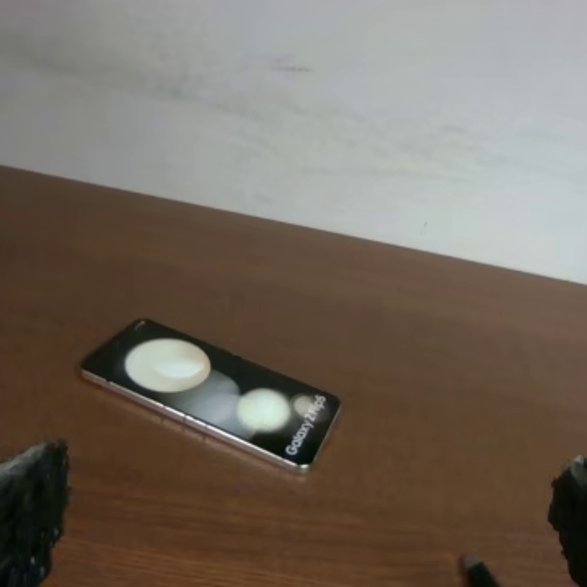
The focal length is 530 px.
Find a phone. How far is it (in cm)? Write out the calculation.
Position in the image: (207, 388)
Opposite edges: (103, 346), (326, 438)
Apparent span = √((326 - 103)² + (438 - 346)²) = 241 px
Actual span ≈ 16.6 cm
Depth = focal length · actual span / apparent span = 530 · 16.6 / 241 = 36.5 cm
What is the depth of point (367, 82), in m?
0.550
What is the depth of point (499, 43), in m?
0.527
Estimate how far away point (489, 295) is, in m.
0.570
